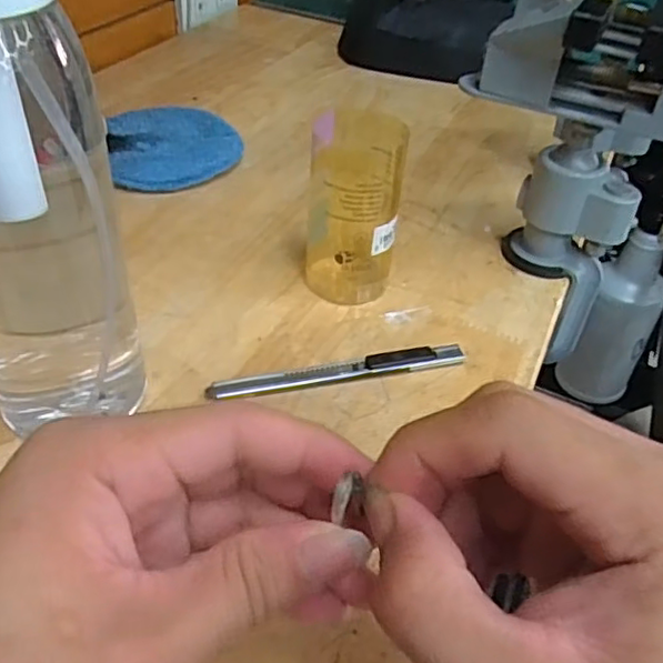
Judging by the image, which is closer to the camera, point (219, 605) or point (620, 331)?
point (219, 605)

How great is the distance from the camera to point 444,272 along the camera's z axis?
1.372 feet

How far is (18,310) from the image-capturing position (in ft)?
0.839

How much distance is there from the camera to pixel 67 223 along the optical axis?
255 mm

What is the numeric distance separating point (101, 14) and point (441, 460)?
0.638m

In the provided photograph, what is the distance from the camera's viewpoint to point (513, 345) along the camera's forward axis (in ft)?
1.222

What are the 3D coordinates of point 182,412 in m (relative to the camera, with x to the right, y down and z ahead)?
(-0.040, 0.022, 0.178)

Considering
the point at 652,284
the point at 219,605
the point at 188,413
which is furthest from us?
the point at 652,284

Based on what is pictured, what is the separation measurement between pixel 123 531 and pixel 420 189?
1.280 feet

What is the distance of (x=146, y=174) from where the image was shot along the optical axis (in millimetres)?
459

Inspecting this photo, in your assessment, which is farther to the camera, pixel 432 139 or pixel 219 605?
pixel 432 139

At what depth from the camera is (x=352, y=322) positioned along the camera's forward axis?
0.376m

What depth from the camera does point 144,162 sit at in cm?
46.6

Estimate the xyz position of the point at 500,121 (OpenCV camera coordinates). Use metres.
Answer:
(0.148, -0.184, 0.588)

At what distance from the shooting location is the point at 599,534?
0.481 ft

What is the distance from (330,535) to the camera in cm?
17.1

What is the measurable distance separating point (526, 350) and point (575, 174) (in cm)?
10.7

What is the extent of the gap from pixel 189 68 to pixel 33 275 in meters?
0.436

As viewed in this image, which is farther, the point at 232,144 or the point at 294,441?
the point at 232,144

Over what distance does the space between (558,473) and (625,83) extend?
0.917ft

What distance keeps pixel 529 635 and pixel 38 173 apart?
21.7 centimetres

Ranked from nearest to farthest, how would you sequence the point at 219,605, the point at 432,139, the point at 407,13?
1. the point at 219,605
2. the point at 432,139
3. the point at 407,13

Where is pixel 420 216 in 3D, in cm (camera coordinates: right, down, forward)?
(6.2, -8.1, 46.9)
